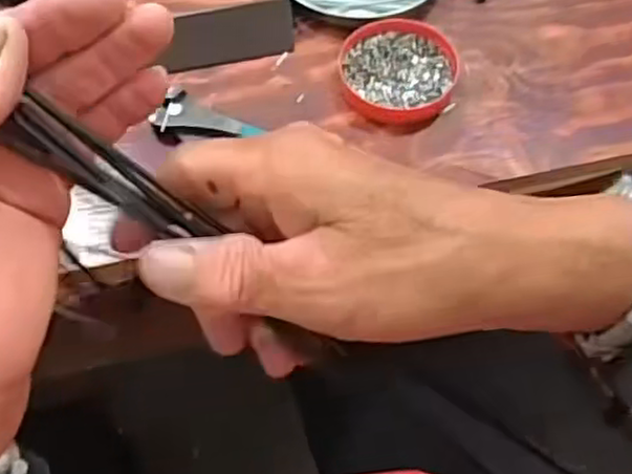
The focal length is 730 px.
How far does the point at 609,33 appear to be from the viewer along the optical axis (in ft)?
1.78

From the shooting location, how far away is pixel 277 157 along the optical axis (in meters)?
0.22

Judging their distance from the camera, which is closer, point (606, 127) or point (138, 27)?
point (138, 27)

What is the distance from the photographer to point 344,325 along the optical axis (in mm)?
212

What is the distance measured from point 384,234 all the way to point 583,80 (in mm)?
370

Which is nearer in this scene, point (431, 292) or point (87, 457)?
point (431, 292)

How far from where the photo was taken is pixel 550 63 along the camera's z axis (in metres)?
0.53

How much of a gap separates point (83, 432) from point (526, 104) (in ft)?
1.85

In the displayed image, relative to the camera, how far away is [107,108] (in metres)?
0.24

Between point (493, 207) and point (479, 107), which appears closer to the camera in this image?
point (493, 207)

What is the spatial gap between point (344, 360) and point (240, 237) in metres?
0.39

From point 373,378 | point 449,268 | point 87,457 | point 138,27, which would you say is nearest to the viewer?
point 449,268

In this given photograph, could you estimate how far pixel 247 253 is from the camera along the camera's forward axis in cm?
22.3

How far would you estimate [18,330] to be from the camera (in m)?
0.21

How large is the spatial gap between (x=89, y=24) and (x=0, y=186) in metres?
0.06

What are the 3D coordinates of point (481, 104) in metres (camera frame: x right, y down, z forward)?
(0.115, -0.092, 0.511)

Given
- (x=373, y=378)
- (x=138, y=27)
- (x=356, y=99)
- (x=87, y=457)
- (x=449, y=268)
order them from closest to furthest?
(x=449, y=268) → (x=138, y=27) → (x=356, y=99) → (x=373, y=378) → (x=87, y=457)

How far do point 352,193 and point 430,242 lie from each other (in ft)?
0.09

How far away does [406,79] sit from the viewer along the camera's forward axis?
510 mm

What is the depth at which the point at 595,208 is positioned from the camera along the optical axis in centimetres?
23.0

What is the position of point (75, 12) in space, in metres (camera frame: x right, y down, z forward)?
(-0.074, -0.069, 0.220)

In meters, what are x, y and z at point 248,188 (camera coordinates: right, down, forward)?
(-0.021, -0.015, 0.227)

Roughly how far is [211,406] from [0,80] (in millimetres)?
632
